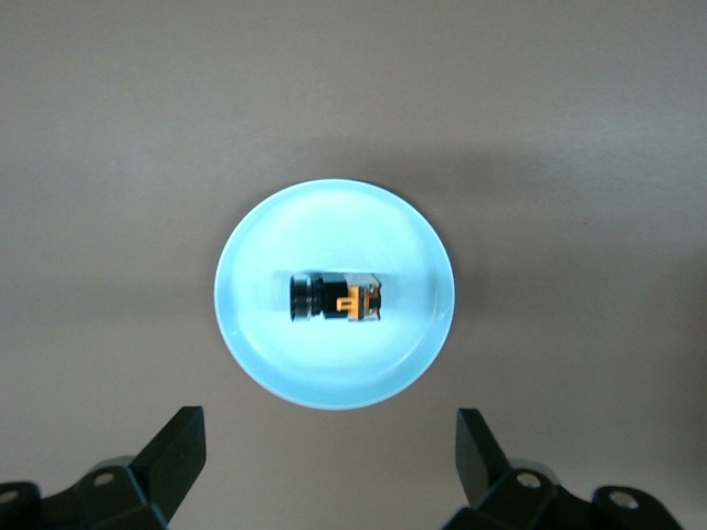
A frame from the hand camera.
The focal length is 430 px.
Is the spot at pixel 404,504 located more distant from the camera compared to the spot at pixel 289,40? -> yes
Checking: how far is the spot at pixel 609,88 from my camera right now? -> 31.2 cm
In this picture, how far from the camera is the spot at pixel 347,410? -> 37.3 cm
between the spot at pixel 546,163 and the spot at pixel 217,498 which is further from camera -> the spot at pixel 217,498
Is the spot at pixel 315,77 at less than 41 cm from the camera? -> yes
